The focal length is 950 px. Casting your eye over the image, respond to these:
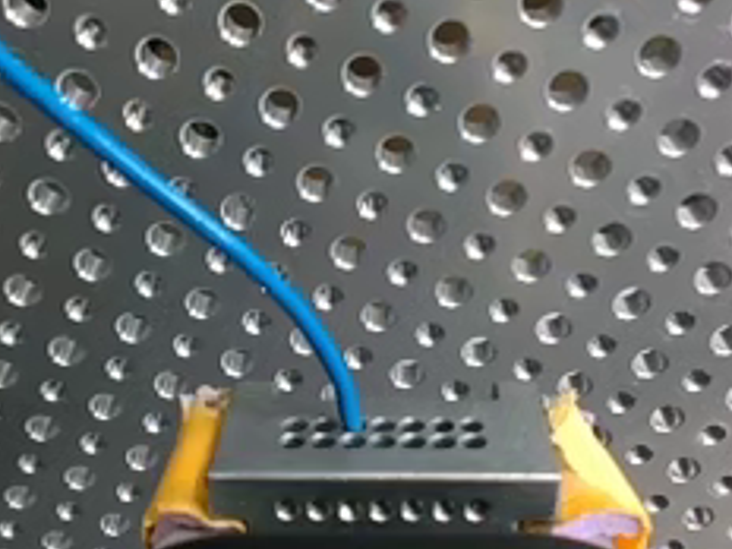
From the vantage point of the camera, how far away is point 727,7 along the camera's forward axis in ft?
0.66

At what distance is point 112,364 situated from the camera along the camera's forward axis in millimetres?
253

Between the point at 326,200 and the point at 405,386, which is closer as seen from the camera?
the point at 326,200

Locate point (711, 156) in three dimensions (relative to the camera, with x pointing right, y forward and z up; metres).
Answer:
(0.079, 0.219, 0.027)

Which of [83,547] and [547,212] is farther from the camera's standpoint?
[83,547]

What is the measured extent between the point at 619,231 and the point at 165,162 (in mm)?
111

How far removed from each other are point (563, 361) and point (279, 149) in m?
0.09

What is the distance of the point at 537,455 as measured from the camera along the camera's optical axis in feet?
0.34

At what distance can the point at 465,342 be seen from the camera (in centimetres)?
24.6

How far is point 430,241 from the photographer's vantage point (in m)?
0.23

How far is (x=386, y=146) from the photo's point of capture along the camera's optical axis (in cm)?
22.4

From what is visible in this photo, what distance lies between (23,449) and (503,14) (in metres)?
0.17

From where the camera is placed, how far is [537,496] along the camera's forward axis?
101mm

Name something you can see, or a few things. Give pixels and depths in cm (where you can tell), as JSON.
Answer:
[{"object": "perforated tabletop", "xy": [717, 181], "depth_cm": 22.2}, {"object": "metal connector", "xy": [386, 490], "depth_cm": 10.0}, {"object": "blue cable", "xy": [118, 159]}]

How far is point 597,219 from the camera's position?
0.746 feet

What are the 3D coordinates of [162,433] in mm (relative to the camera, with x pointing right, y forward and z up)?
(-57, 264, -44)

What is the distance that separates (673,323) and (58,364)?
162mm

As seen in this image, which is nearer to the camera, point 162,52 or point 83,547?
point 162,52
